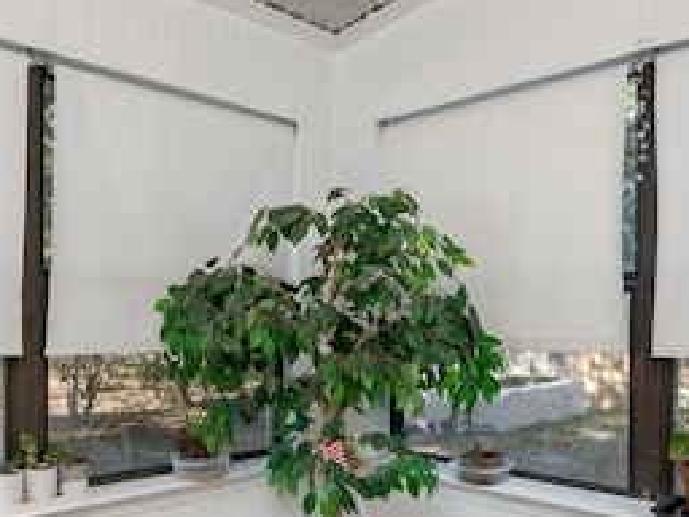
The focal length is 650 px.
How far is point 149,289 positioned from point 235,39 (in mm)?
1039

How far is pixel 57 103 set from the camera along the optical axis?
2129mm

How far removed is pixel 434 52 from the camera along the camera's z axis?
8.36 ft

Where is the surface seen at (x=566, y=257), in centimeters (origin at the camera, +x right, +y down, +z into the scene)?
(73, 1, 214)

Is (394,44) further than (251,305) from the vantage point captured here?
Yes

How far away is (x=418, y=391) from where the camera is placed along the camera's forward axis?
5.97ft

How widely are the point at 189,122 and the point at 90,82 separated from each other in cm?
37

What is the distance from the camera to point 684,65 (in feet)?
6.32

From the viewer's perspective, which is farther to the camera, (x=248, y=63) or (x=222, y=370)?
(x=248, y=63)

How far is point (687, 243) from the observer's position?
1864 millimetres

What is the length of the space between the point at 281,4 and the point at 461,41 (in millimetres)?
740

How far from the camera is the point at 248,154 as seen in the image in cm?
264

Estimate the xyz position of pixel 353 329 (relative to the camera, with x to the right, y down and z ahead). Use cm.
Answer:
(3, 23, 199)

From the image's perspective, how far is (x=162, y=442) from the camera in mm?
2346

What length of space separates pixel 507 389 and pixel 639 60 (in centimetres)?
114

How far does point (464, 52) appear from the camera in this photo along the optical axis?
2449mm

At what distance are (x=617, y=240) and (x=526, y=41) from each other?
74 cm

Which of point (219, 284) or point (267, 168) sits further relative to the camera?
point (267, 168)

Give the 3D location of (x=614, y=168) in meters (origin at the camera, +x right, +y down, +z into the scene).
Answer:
(0.84, -0.26, 2.06)

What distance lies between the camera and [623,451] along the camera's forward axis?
2005 millimetres

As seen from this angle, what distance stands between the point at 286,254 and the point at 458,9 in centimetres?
113
